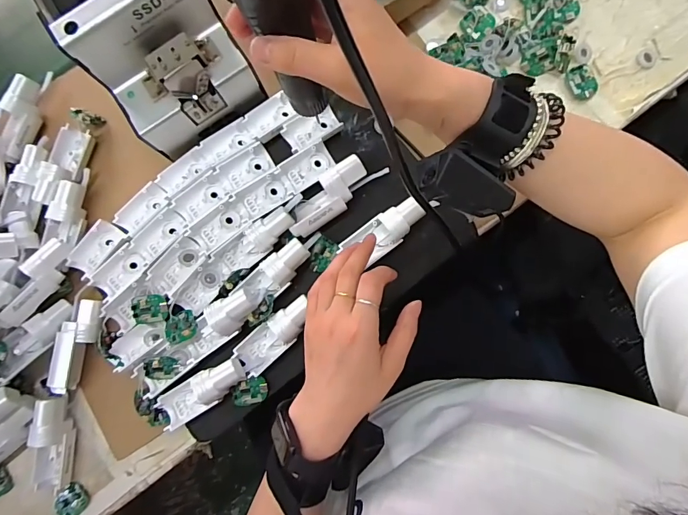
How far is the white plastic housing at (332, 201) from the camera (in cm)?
41.1
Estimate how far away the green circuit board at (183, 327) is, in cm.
40.9
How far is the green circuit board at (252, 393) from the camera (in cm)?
41.2
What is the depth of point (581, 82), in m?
0.433
